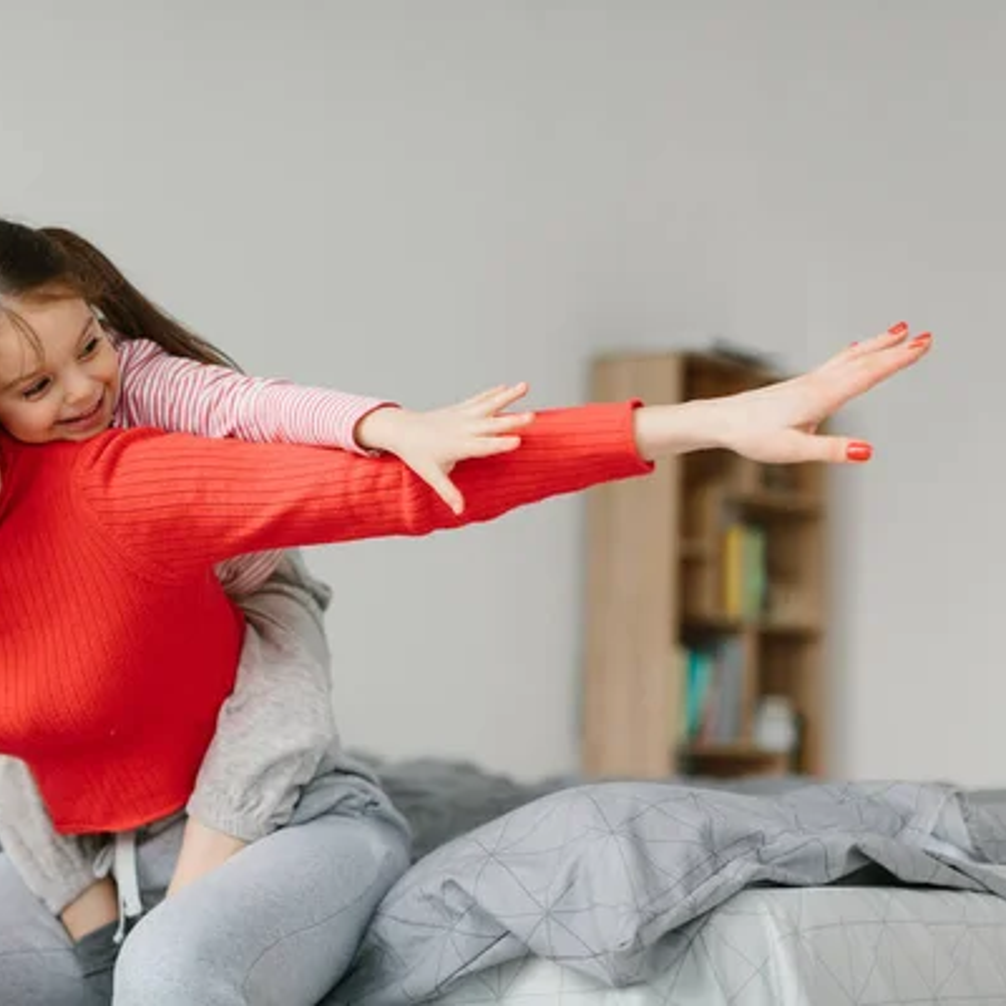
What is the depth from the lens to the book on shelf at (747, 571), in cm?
453.5
